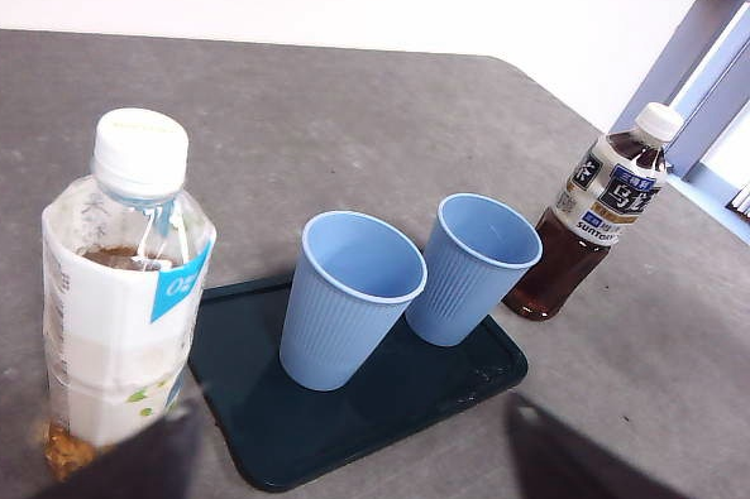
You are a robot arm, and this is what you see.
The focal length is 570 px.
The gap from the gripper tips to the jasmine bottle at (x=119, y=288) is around 12.2 cm.
